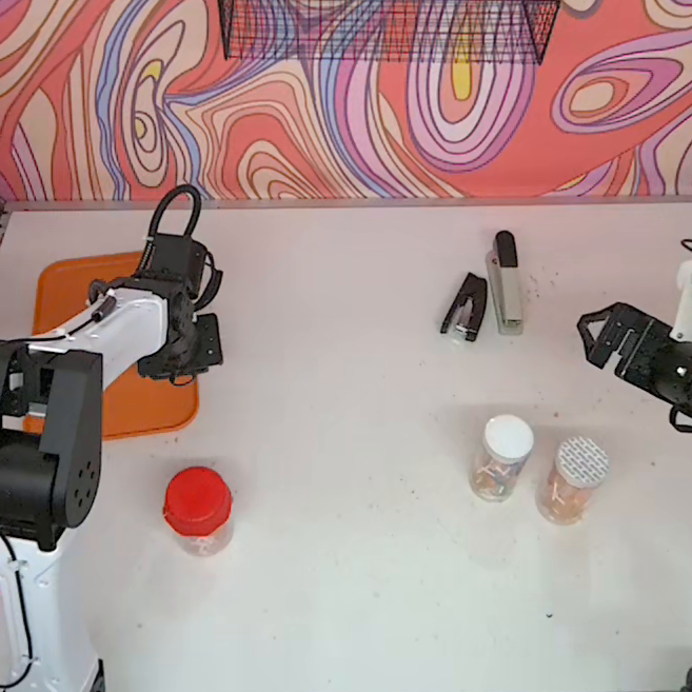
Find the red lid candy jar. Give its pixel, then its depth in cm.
(196, 499), 82.1 cm
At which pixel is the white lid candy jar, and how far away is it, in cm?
(510, 438), 84.3 cm
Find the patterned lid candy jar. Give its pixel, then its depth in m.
(581, 463), 0.821 m
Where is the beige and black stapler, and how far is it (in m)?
(503, 261), 1.091 m
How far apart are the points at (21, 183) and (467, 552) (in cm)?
87.1
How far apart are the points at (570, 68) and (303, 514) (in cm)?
71.3
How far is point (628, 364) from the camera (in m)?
0.725
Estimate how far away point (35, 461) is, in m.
0.537
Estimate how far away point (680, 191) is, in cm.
126.6
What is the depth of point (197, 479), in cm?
83.3
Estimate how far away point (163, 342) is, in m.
0.744
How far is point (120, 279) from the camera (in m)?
0.772
